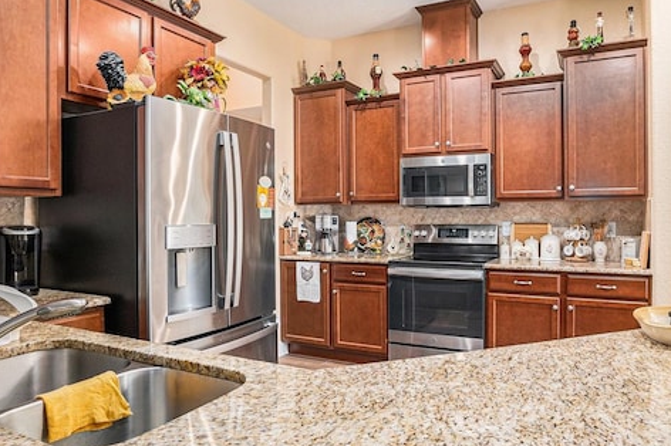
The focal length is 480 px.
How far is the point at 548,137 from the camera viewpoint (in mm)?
3522

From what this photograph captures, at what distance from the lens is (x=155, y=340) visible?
7.13 feet

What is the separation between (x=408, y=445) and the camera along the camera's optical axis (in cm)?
71

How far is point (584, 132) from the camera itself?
3348 millimetres

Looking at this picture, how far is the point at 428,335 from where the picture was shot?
3.63m

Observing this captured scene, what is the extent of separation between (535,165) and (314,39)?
2570 mm

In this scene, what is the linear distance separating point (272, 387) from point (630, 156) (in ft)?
10.5

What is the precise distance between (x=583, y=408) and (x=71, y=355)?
4.62ft

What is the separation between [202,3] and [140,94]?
152cm

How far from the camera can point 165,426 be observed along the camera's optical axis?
0.81 metres

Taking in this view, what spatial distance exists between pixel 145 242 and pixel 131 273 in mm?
163

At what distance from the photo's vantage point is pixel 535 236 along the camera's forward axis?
3831 millimetres

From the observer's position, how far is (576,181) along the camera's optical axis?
3383mm

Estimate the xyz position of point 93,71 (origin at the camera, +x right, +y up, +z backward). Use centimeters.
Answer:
(-123, 77, -249)

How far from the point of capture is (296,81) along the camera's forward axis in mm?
4734

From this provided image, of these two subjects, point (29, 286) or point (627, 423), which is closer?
point (627, 423)

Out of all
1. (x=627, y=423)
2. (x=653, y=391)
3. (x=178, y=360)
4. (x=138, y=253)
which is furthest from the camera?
(x=138, y=253)

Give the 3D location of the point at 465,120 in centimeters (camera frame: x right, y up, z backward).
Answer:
(104, 82, -377)

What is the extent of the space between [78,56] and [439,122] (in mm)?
2567

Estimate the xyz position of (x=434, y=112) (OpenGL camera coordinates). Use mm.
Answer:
(818, 906, -3894)

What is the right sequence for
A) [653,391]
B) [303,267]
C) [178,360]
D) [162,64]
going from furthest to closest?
[303,267], [162,64], [178,360], [653,391]

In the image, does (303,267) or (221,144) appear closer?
(221,144)

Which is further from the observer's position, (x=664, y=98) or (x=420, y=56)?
(x=420, y=56)
